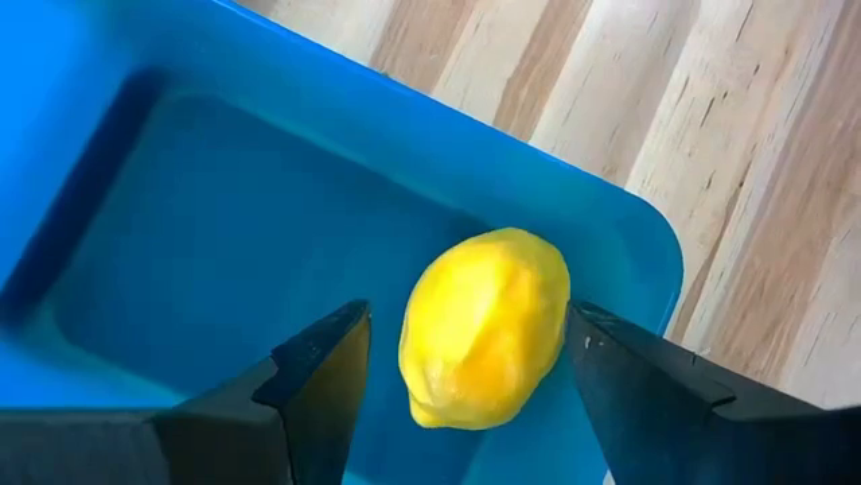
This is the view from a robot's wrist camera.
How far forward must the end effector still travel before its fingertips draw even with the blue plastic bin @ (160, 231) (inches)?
~2.1 inches
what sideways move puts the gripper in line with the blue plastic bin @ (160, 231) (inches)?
4.3 inches to the left
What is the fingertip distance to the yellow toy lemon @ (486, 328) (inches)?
~0.4 inches
